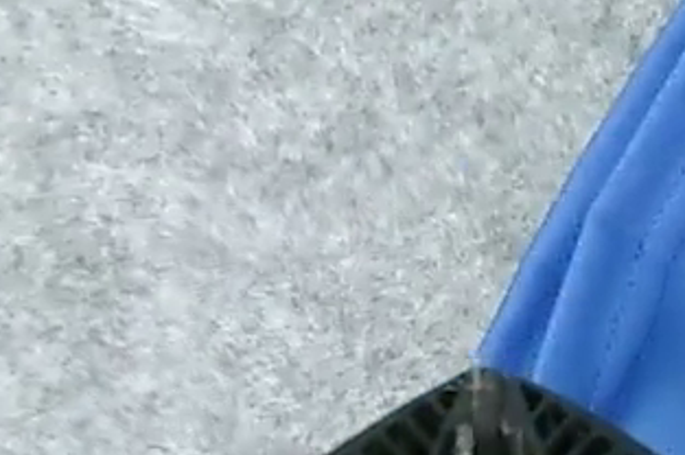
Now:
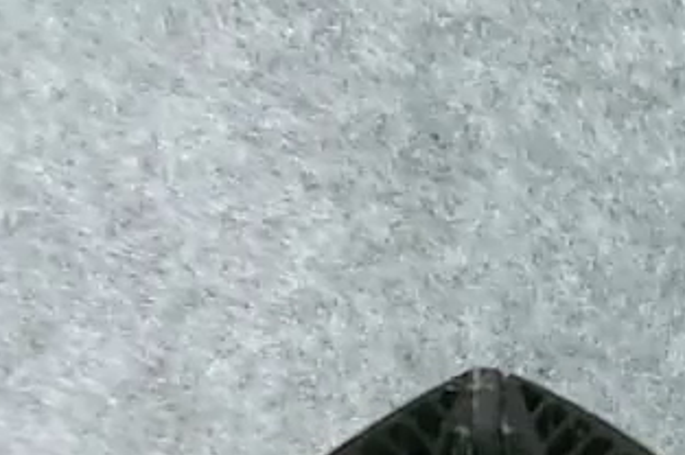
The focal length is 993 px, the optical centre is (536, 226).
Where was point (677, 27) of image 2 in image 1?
[317, 81]
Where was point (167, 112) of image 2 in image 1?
out of view
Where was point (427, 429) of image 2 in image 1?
on the gripper
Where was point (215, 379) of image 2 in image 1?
out of view
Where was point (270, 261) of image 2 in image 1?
out of view
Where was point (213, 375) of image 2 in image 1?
out of view
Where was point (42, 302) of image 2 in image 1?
out of view
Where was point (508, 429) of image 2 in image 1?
on the gripper
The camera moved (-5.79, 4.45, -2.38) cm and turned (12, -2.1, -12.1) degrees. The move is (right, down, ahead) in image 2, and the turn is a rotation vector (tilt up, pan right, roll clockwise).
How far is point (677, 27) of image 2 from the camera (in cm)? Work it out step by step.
In image 1: (317, 81)
Lens distortion: small
Corrected for the turn = (317, 81) rotated by (-12, 2.1, 12.1) degrees = (370, 251)
Parallax in x = 370 − 677 = -307 px
Pixels from centre = 370 − 536 = -166 px
Depth = (focal length × move right − pixels from centre × move ahead) / parallax = (993 × (-5.79) − (-166) × (-2.38)) / (-307) = (-5749.47 − 395.08) / (-307) = -6144.55 / (-307) = 20.0 cm
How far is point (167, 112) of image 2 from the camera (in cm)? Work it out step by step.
In image 1: out of view, so can't triangulate
Estimated depth ≈ 20.6 cm
